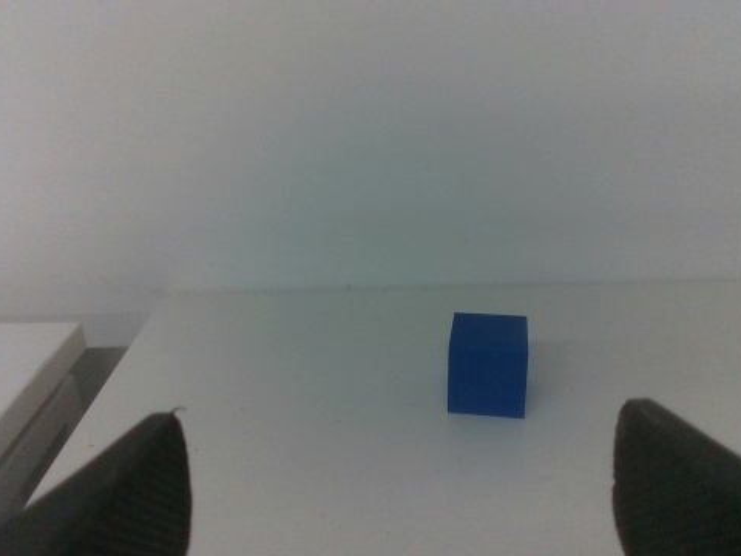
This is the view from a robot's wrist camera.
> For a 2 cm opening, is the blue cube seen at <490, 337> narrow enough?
No.
